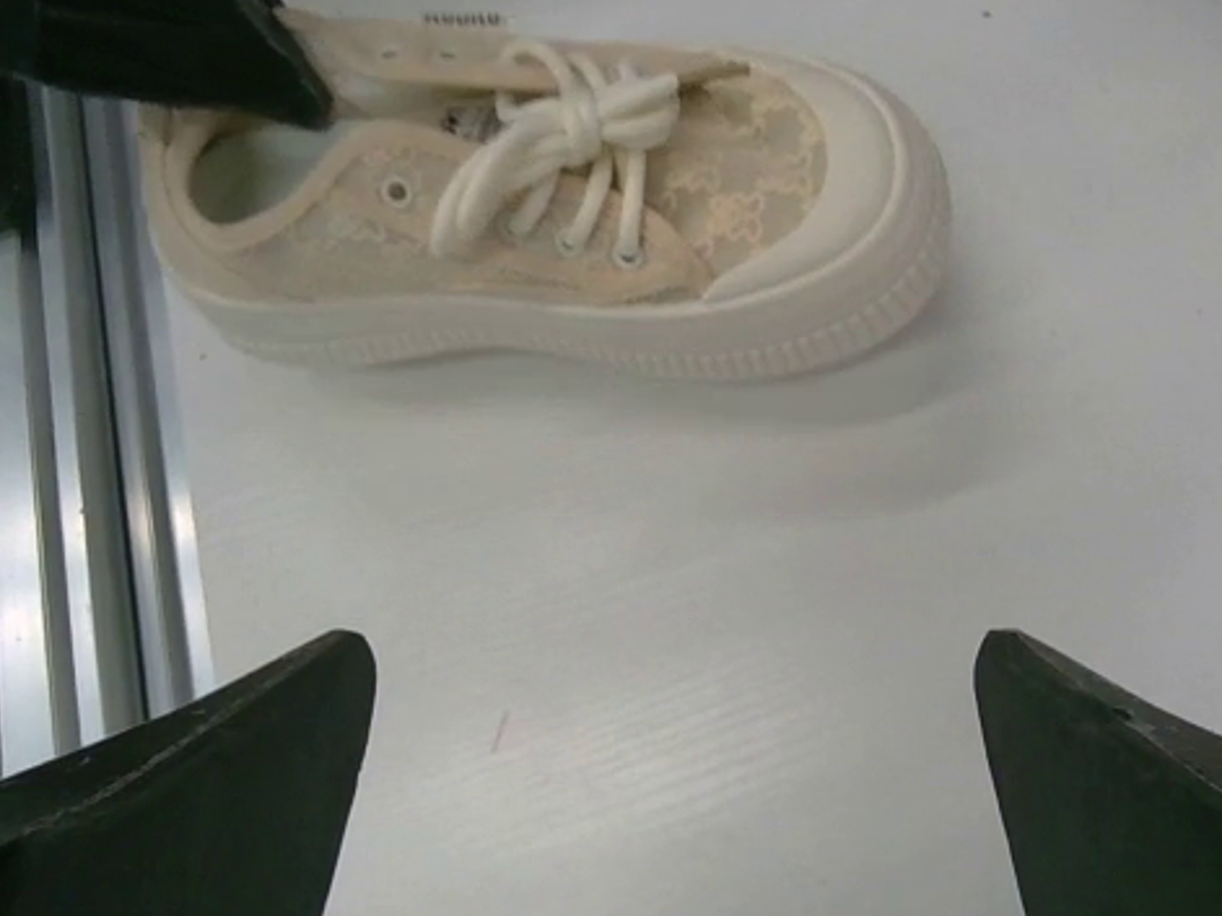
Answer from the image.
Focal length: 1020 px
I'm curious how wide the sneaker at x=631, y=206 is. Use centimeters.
Close to 8.4 centimeters.
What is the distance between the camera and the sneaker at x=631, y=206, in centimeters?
Maybe 27.2 centimeters.
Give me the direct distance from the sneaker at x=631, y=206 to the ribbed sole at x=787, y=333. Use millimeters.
It's about 56 millimeters.
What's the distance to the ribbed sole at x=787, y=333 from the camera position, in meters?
0.289 meters, roughly.
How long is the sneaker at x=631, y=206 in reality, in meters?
I'd guess 0.228 meters.
